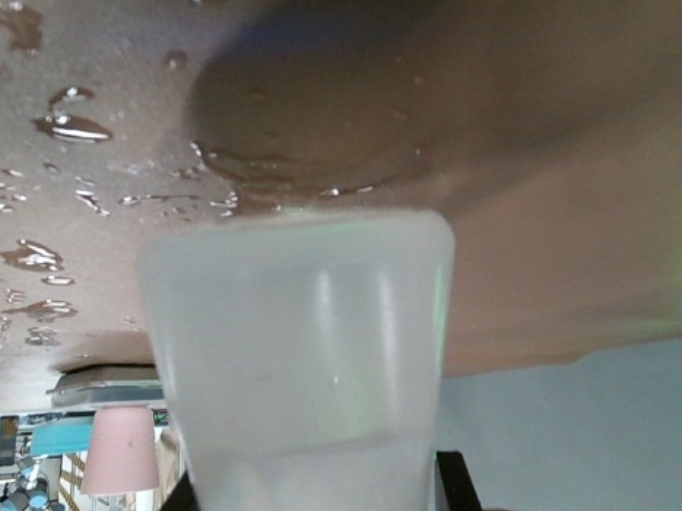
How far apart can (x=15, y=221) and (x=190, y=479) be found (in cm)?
9.7

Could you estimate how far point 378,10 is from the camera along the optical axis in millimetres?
88

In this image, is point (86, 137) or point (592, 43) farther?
point (86, 137)

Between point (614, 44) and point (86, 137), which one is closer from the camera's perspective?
point (614, 44)

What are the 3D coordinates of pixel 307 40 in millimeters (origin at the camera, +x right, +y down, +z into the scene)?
(-5, -36, 95)

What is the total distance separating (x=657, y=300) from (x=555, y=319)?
8.4cm

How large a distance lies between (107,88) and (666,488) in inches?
60.79

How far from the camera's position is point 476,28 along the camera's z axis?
9.3 cm

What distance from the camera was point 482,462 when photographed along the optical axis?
1.799 metres

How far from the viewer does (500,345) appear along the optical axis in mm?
607

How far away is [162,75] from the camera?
0.336 feet

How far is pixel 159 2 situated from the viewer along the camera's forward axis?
0.085 metres

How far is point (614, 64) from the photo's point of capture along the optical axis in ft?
0.341

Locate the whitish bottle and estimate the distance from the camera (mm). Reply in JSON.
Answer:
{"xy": [305, 397], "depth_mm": 114}

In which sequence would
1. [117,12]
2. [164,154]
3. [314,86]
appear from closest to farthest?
1. [117,12]
2. [314,86]
3. [164,154]

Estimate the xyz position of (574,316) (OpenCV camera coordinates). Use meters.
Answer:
(0.180, 0.047, 0.426)

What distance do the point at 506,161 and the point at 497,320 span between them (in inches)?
11.62

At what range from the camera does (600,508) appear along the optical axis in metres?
1.431
